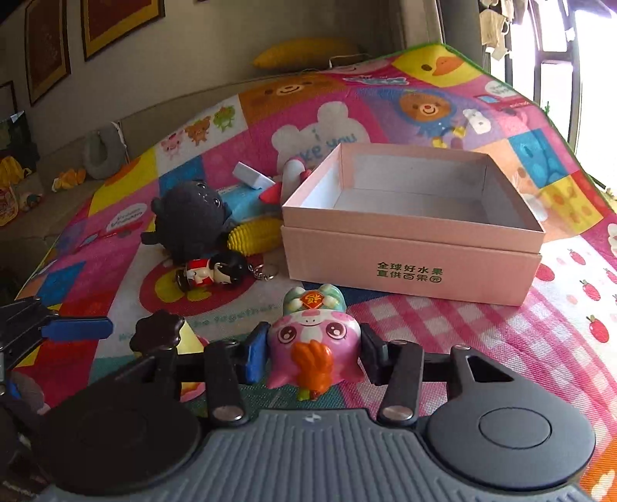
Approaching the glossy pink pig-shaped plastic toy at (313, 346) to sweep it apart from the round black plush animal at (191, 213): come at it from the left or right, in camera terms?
Left.
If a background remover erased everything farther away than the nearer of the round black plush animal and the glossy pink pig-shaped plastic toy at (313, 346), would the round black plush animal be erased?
Yes.
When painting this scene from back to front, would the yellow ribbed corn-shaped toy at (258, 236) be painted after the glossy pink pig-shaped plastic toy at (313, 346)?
No.
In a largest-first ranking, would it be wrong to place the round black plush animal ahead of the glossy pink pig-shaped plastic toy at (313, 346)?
No.
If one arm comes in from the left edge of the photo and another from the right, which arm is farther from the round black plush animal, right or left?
Right.
